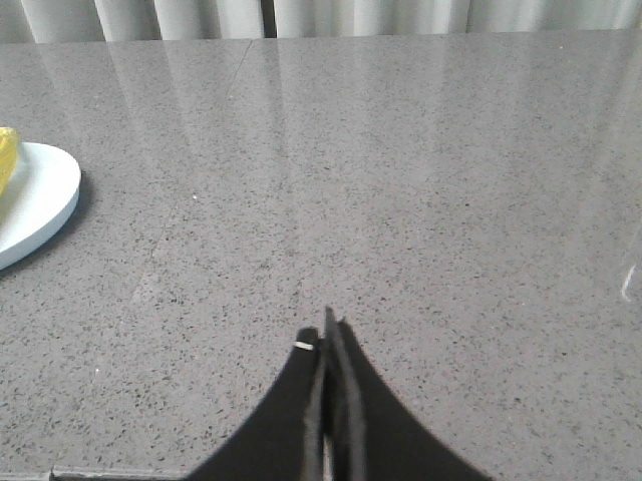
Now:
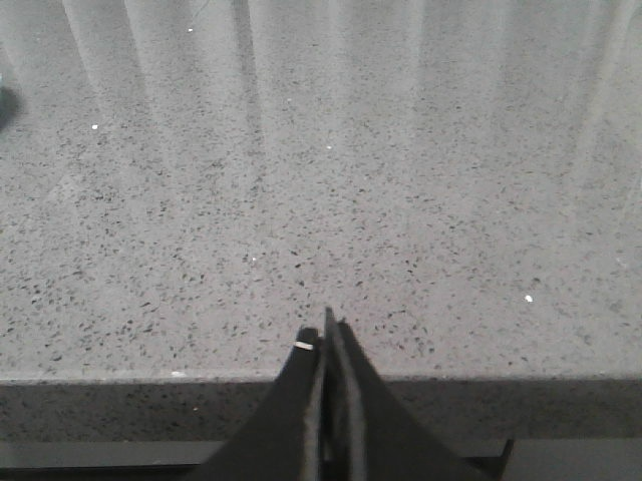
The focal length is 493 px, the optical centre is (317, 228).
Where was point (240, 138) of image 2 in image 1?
[282, 236]
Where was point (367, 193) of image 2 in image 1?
[387, 302]
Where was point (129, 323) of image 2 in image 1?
[210, 428]
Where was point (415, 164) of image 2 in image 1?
[428, 271]
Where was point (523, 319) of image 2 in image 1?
[503, 437]
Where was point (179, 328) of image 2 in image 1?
hidden
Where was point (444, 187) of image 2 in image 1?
[451, 299]
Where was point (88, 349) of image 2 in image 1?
[183, 451]
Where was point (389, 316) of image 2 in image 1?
hidden
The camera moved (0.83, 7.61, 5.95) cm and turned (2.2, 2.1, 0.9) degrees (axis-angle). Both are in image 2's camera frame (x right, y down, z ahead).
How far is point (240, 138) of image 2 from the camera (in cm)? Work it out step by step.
In image 1: (282, 236)
Lens distortion: small
Corrected for the turn = (282, 236) rotated by (-2.2, -2.1, -0.9) degrees = (264, 256)
Parallax in y = 256 - 138 = 118 px
Pixels from centre = 256 - 228 = 28 px
Depth = (focal length * move down - pixels from centre * move ahead) / parallax = (493 * 7.61 - 28 * 5.95) / 118 = (3751.73 - 166.6) / 118 = 3585.13 / 118 = 30.4 cm
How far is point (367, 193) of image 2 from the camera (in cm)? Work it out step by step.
In image 1: (387, 302)
Lens distortion: small
Corrected for the turn = (387, 302) rotated by (-2.2, -2.1, -0.9) degrees = (370, 320)
Parallax in y = 320 - 193 = 127 px
Pixels from centre = 320 - 228 = 92 px
Depth = (focal length * move down - pixels from centre * move ahead) / parallax = (493 * 7.61 - 92 * 5.95) / 127 = (3751.73 - 547.4) / 127 = 3204.33 / 127 = 25.2 cm
